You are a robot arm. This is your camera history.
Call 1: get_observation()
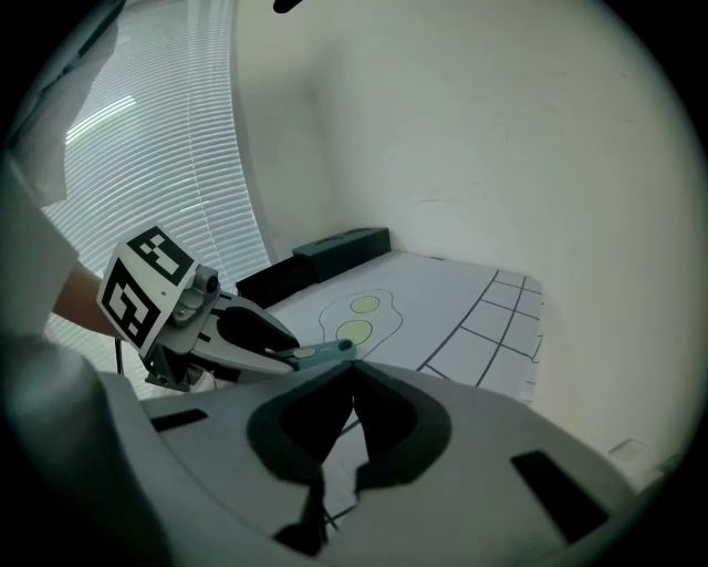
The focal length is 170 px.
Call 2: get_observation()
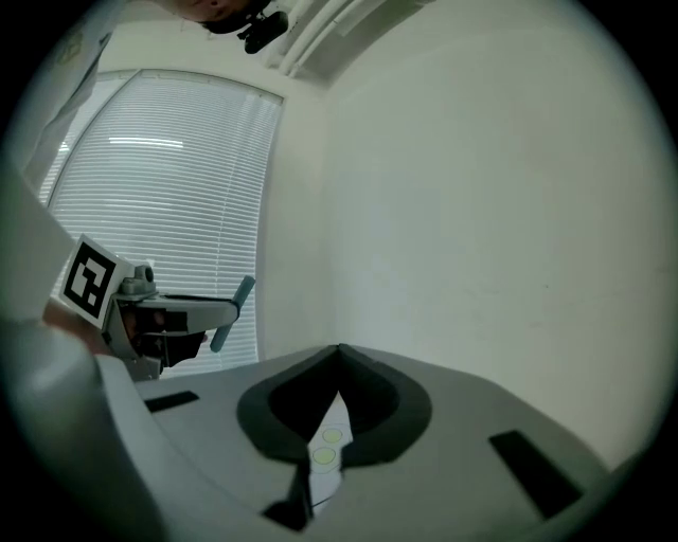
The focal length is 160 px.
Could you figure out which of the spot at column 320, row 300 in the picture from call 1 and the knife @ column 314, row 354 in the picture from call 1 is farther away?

The spot at column 320, row 300 in the picture from call 1 sits farther back.

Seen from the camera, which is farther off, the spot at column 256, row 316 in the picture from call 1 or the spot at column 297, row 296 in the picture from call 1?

That would be the spot at column 297, row 296 in the picture from call 1.

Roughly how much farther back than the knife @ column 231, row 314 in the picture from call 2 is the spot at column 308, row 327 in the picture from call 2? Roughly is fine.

I'd say 21 in.

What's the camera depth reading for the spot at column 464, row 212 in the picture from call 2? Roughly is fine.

Roughly 12 in.

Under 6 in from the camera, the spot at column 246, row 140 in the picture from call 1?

No.

